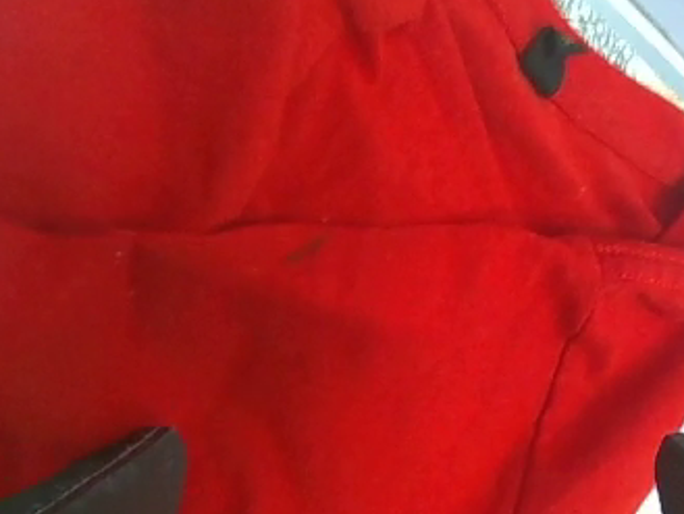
Pixel (x=443, y=32) vs pixel (x=196, y=446), which is nearer the lens?
Answer:
pixel (x=196, y=446)
What is the depth value of pixel (x=375, y=88)?
Answer:
Pixel (x=375, y=88) sits about 18.7 centimeters away.
Verify: pixel (x=589, y=417) has smaller depth from the camera than pixel (x=356, y=279).
Answer:
No
Pixel (x=73, y=227) is how far from the camera?
Answer:
Approximately 15.2 centimeters.
